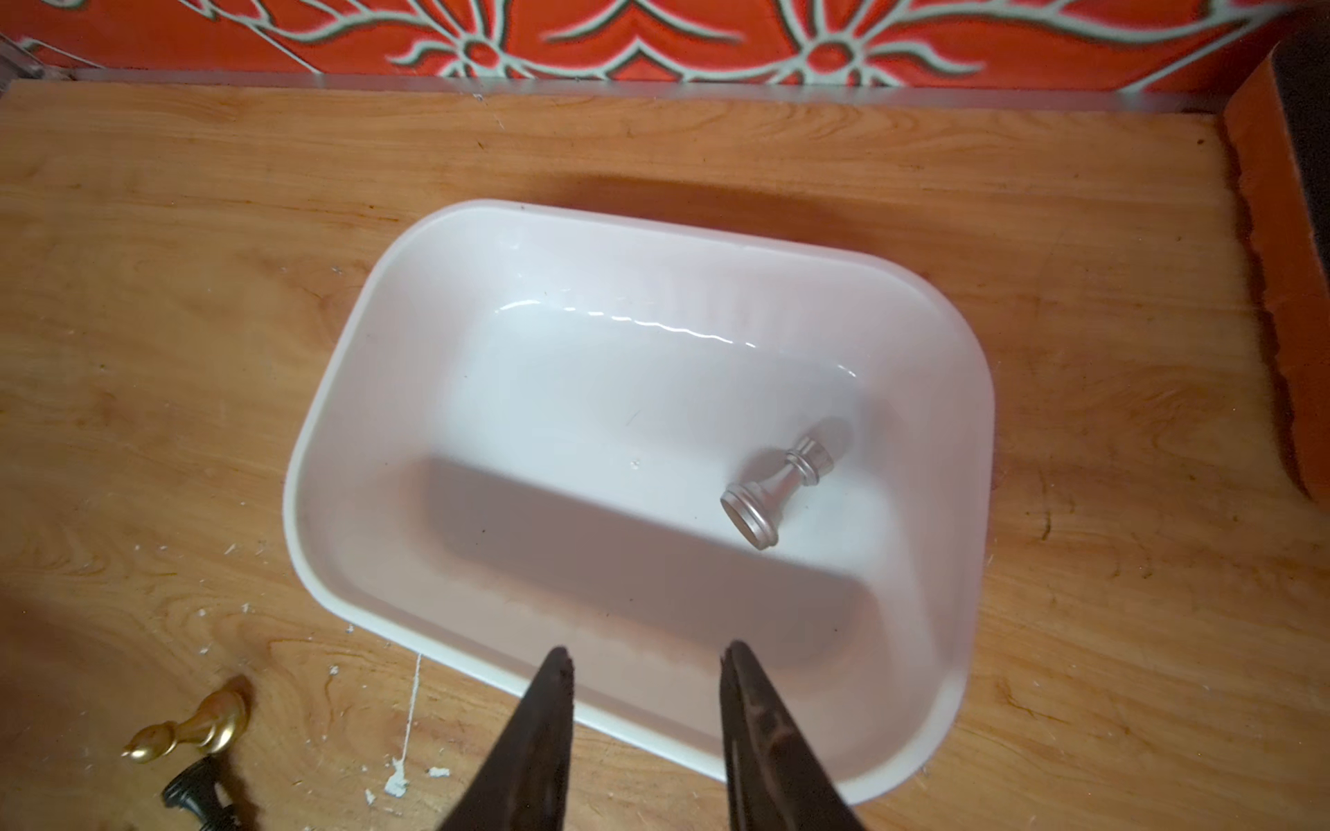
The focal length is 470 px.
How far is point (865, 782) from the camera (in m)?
0.128
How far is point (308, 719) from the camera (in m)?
0.227
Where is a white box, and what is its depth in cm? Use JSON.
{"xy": [374, 404], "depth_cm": 21.5}
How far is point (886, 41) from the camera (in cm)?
26.1
